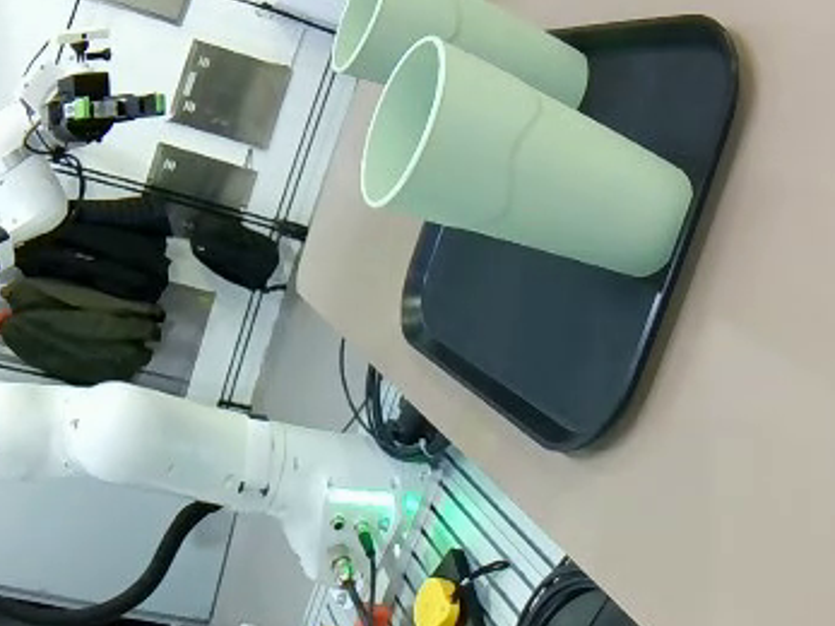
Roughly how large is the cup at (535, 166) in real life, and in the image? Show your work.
Physical size ≈ 16.8 cm
Edge pixels: (376, 113), (685, 216)
Size in pixels = √((685 − 376)² + (216 − 113)²) = 326 px
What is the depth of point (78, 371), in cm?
407.7
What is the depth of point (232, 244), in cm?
414.7
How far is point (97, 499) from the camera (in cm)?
430.5
